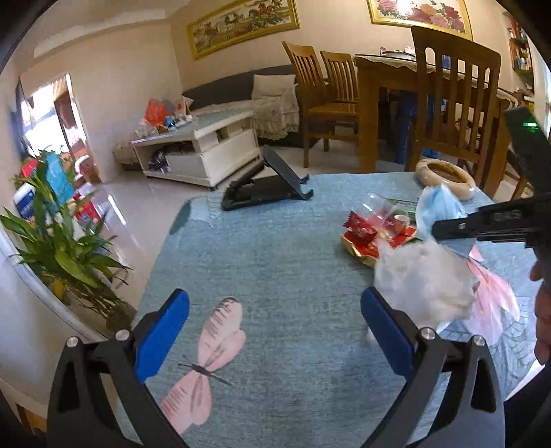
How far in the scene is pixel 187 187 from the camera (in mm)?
1550

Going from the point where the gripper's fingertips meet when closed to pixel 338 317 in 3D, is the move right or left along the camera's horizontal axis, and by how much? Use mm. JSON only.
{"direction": "right", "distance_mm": 59}

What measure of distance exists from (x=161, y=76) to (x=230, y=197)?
3.749m

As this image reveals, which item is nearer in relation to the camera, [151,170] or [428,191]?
[428,191]

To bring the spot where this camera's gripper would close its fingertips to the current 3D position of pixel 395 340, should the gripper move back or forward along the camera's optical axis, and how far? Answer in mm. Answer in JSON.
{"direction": "back", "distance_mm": 64}

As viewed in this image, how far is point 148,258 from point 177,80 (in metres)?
3.405

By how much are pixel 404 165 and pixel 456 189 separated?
4.471 ft

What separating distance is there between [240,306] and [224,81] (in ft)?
10.216

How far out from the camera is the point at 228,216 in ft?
1.065

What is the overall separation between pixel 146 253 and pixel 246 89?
227.5 cm

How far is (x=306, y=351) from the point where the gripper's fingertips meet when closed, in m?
0.085

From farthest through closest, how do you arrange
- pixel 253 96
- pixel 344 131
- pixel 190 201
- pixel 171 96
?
1. pixel 171 96
2. pixel 253 96
3. pixel 344 131
4. pixel 190 201

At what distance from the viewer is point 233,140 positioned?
145.2cm

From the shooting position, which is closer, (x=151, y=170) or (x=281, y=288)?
(x=281, y=288)

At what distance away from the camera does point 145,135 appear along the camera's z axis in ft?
4.949

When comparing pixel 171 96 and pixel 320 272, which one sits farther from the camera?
pixel 171 96

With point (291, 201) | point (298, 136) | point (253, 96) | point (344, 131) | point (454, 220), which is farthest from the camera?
point (253, 96)

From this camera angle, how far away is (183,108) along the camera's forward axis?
5.233ft

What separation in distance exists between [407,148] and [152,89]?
11.820 feet

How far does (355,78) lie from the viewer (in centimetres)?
164.2

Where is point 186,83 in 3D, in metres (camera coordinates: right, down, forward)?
(-1.549, -2.520, 2.789)

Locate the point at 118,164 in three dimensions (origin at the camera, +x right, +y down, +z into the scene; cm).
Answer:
(-236.3, -96.6, 241.0)

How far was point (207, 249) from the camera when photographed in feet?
0.913

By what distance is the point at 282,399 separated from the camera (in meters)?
0.132

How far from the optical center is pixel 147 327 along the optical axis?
7.0cm

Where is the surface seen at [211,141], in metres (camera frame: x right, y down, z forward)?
(-0.447, -0.600, 1.323)

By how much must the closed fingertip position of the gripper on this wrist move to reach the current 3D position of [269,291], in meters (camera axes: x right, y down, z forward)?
(-0.007, 0.032, 0.088)
